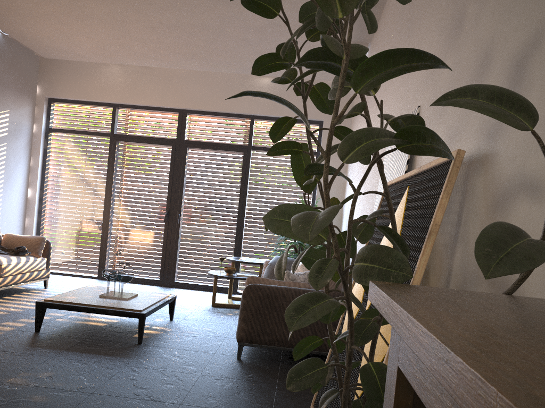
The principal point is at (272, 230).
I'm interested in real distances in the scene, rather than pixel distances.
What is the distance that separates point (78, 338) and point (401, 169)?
3.28 metres

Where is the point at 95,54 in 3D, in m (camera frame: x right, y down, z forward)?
(-2.60, -2.57, 6.92)

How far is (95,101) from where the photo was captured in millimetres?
7739

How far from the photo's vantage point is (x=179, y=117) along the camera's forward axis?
766 cm

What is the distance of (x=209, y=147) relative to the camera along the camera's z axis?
763 cm

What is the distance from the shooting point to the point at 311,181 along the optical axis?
1.59 metres

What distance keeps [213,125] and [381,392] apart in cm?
702

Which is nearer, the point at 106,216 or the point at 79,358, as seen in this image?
the point at 79,358

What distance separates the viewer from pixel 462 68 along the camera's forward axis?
2.01 meters

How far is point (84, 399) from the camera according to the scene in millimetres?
3029

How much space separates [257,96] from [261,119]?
266 inches

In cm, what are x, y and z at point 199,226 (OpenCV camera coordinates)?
(-119, -5, 774)

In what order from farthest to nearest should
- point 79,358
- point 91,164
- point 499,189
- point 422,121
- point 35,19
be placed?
point 91,164, point 35,19, point 79,358, point 499,189, point 422,121

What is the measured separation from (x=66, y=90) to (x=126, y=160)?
1.47 meters

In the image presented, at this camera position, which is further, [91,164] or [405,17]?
[91,164]

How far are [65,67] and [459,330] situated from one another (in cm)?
844

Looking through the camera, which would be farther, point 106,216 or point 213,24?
point 106,216

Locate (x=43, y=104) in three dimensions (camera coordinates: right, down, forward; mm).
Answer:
(-3733, -2053, 7696)

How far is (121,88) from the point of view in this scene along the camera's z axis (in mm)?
7610

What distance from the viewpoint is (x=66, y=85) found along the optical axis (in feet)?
25.2

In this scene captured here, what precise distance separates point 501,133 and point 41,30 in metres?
6.34

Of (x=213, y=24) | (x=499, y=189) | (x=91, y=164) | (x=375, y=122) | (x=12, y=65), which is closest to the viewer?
(x=499, y=189)

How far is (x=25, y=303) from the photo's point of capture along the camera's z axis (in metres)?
5.57
